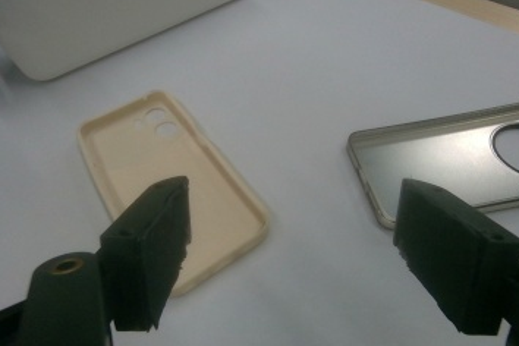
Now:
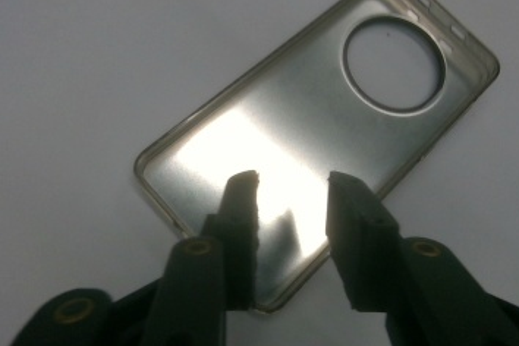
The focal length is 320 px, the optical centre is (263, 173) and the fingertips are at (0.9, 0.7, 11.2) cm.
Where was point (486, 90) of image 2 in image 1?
out of view
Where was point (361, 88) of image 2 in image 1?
[503, 158]
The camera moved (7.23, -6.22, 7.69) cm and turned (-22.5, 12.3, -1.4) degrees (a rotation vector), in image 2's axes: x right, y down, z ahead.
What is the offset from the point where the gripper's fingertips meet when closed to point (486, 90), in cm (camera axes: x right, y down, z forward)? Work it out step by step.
In image 1: out of view, so can't triangulate
Estimated depth ≈ 15.8 cm
Right of the camera = (x - centre x) × depth / focal length = (486 - 263) × 15.8 / 320 = 11.0 cm
Down from the camera = (y - centre y) × depth / focal length = (90 - 173) × 15.8 / 320 = -4.1 cm
From the fingertips = (right, down, depth) - fingertips = (11.0, -4.1, 15.8) - (0.9, 0.7, 11.2) = (10.1, -4.8, 4.6) cm
Between the fingers? no
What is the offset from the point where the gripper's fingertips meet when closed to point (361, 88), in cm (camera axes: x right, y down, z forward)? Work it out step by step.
In image 1: (503, 158)
Lens distortion: small
Corrected for the turn = (503, 158) rotated by (22.5, -12.3, 1.4) degrees = (427, 38)
Shift in x = 427 - 361 = 66 px
Pixels from centre = 427 - 263 = 164 px
Depth = (focal length × move right - pixels from centre × move ahead) / shift = (320 × 7.23 - 164 × 7.69) / 66 = (2313.6 - 1261.16) / 66 = 1052.44 / 66 = 15.9 cm
Right of the camera = (x - centre x) × depth / focal length = (361 - 263) × 15.9 / 320 = 4.9 cm
Down from the camera = (y - centre y) × depth / focal length = (88 - 173) × 15.9 / 320 = -4.2 cm
From the fingertips = (right, down, depth) - fingertips = (4.9, -4.2, 15.9) - (0.9, 0.7, 11.2) = (4.0, -4.9, 4.7) cm
Between the fingers? no
